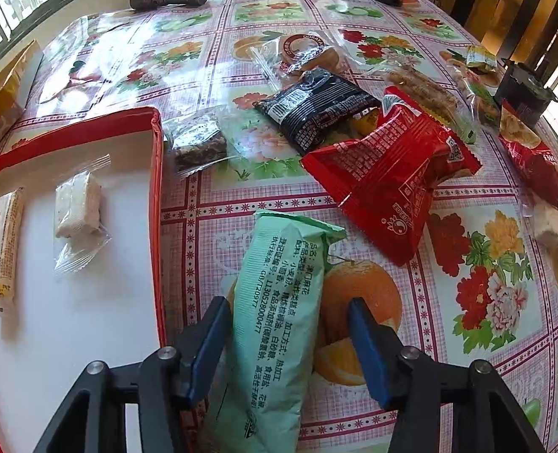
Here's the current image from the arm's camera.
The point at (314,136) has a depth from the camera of 0.15 metres.
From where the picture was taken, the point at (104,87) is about 0.20 metres away.
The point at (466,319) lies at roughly 0.11 metres from the camera.
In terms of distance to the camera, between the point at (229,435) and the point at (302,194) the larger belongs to the point at (302,194).
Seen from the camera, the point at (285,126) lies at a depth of 0.15 metres.
